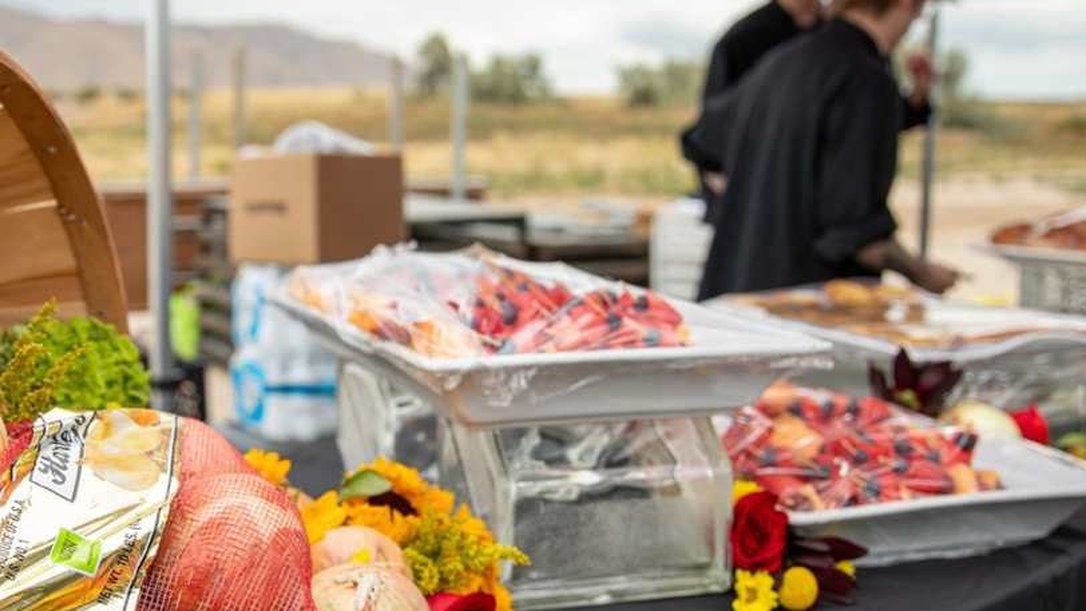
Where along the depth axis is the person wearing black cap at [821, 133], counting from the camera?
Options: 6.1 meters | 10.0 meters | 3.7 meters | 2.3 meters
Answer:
3.7 meters
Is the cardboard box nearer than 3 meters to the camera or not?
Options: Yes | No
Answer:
No
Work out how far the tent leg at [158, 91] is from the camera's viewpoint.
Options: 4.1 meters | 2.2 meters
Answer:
4.1 meters
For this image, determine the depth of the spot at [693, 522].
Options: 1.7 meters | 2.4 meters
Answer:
2.4 meters
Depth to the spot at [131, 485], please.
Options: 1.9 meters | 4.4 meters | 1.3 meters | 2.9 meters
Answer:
1.9 meters
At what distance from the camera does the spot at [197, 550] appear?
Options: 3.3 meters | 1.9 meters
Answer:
1.9 meters
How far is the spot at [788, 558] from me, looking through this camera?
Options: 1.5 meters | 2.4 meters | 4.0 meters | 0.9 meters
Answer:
2.4 meters
